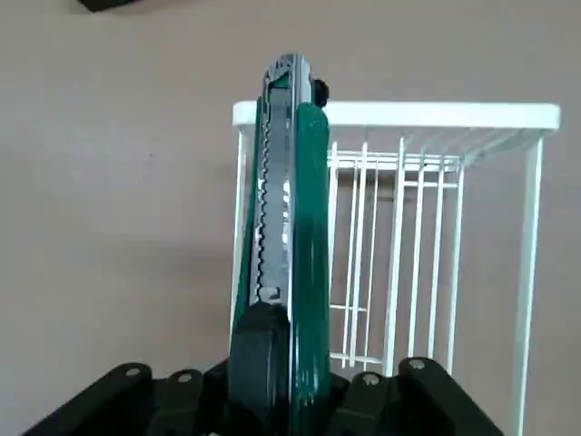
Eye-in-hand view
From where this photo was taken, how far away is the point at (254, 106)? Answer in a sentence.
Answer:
It's about 0.197 meters away.
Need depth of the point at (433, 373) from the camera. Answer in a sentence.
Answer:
I'd say 0.099 meters.
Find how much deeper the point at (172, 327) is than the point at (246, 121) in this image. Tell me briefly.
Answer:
About 0.194 meters.
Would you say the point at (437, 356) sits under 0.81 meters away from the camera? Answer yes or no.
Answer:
Yes
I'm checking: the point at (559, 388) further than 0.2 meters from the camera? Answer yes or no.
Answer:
Yes
